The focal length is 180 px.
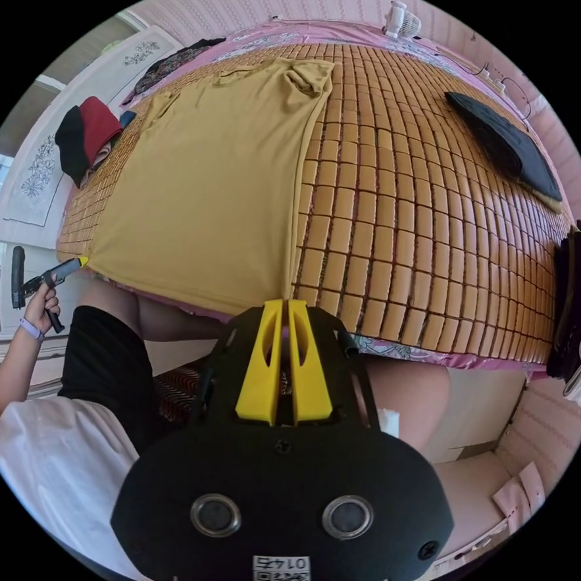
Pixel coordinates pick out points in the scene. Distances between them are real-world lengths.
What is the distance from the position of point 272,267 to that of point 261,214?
0.064 metres

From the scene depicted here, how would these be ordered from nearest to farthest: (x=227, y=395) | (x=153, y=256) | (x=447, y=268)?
(x=227, y=395)
(x=447, y=268)
(x=153, y=256)

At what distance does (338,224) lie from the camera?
0.599 feet

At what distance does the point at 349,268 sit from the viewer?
0.583 ft

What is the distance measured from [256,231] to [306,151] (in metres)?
0.125

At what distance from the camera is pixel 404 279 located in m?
0.166

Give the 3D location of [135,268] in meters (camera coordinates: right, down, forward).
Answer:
(-0.254, -0.039, 0.236)

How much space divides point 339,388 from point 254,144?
0.965ft

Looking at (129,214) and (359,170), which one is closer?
(359,170)

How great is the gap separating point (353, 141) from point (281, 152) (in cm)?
9.5

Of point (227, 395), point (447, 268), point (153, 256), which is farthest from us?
point (153, 256)

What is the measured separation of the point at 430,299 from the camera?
0.528 ft

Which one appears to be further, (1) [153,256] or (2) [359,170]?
(1) [153,256]

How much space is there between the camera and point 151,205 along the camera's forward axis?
0.240 metres

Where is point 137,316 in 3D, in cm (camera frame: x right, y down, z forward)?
(-37.8, 5.8, 35.5)

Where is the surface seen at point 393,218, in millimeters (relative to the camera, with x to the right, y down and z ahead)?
(110, -78, 173)

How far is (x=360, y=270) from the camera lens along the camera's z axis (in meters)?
0.176

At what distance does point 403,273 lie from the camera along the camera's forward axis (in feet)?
0.548

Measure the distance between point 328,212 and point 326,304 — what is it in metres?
0.098

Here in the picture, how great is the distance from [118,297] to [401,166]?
577mm

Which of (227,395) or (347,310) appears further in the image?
(347,310)

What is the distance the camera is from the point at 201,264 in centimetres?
20.8

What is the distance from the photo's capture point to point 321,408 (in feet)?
0.186
